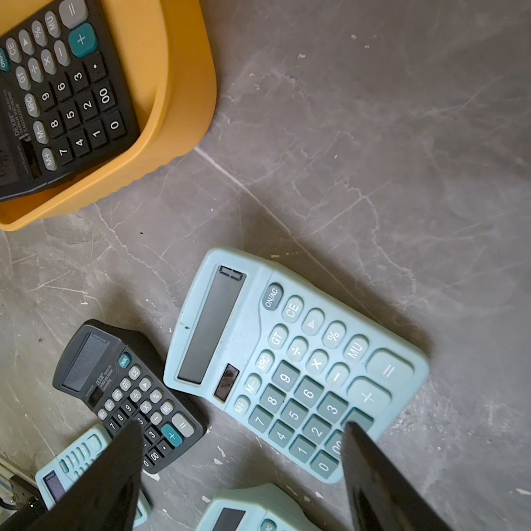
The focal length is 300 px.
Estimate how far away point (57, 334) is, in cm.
38.7
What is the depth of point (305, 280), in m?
0.192
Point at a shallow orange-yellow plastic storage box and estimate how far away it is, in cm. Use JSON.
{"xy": [176, 58], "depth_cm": 15.9}
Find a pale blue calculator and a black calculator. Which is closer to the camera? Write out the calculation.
Pale blue calculator: at (291, 362), depth ≈ 19.8 cm
Black calculator: at (44, 87), depth ≈ 25.0 cm
Compare the depths: 19.8 < 25.0
Answer: pale blue calculator
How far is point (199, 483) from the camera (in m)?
0.306
